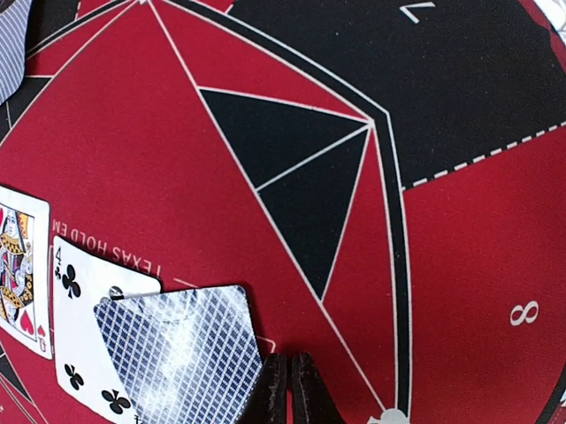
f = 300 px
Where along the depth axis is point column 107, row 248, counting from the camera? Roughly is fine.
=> Roughly 10 cm
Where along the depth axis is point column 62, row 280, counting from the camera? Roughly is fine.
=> Roughly 11 cm
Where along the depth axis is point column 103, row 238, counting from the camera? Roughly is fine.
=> Roughly 10 cm
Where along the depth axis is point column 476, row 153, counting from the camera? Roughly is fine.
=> Roughly 8 cm
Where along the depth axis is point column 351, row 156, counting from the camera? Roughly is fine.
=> Roughly 9 cm
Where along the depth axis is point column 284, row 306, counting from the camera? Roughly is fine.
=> Roughly 9 cm
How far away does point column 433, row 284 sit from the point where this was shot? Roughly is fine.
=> Roughly 9 cm
